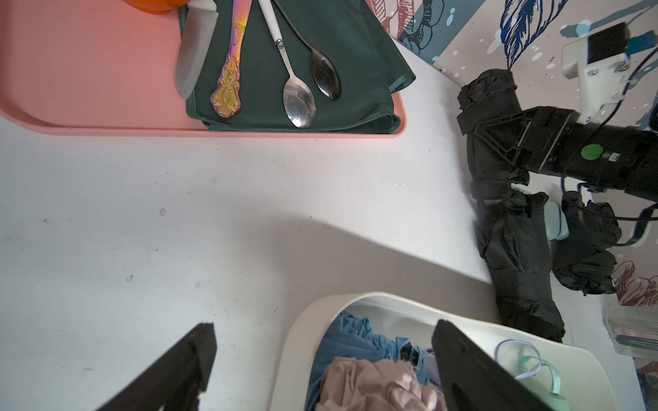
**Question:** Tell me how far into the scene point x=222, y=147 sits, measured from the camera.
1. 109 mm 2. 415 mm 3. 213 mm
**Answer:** 3. 213 mm

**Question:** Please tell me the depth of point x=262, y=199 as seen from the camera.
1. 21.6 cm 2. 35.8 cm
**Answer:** 1. 21.6 cm

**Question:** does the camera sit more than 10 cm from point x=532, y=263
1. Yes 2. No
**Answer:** 1. Yes

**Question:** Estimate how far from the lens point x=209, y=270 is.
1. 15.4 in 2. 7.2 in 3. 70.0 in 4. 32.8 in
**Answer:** 2. 7.2 in

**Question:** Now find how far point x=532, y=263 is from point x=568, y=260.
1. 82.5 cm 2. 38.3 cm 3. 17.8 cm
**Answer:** 3. 17.8 cm

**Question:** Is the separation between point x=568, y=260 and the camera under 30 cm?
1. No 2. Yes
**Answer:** 1. No

